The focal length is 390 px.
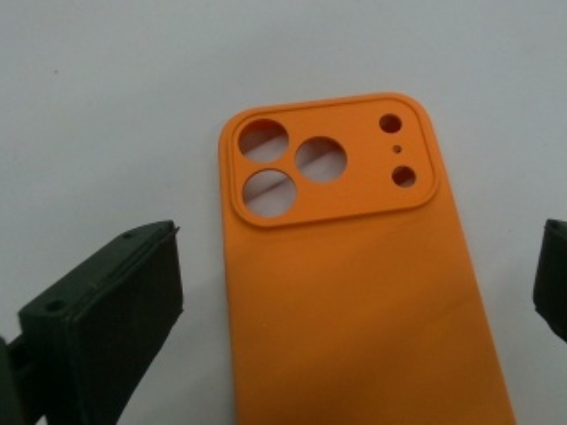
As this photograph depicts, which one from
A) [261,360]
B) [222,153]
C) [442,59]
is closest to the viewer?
[261,360]

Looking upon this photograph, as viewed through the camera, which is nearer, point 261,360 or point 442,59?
point 261,360

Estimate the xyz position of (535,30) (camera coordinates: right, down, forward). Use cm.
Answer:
(10.9, -7.9, 15.6)

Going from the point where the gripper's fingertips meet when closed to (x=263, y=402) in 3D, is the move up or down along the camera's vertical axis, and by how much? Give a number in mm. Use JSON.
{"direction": "down", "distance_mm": 45}

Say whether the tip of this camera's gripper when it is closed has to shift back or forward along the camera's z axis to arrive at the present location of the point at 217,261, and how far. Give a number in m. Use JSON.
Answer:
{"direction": "forward", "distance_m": 0.020}

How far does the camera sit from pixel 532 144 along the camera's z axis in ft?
0.45

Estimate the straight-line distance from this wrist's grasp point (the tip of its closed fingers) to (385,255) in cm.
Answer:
1.4

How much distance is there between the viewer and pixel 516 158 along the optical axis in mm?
137

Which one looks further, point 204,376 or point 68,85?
point 68,85

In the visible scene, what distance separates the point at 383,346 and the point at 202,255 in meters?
0.07

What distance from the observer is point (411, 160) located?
0.13m

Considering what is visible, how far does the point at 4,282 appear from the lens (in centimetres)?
13.6

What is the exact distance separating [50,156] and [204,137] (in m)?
0.06

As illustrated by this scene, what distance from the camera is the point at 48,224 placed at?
142mm

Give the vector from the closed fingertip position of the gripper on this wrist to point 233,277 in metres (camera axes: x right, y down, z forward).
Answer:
(-0.035, 0.012, 0.007)

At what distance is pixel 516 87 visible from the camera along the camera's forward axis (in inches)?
5.79

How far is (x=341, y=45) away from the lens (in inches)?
6.30

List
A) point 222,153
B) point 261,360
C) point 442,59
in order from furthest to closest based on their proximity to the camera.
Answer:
1. point 442,59
2. point 222,153
3. point 261,360

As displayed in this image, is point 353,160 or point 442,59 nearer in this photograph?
point 353,160

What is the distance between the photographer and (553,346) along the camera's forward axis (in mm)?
114

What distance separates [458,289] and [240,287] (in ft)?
0.22

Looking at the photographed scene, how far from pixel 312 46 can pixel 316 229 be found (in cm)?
8.5

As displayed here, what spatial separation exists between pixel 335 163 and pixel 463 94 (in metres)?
0.06

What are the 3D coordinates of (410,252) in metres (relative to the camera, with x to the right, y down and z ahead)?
(0.040, 0.012, 0.117)

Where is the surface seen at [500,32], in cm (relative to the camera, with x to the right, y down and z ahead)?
(9.3, -7.8, 15.7)

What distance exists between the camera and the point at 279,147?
5.65 inches

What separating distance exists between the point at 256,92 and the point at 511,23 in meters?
0.12
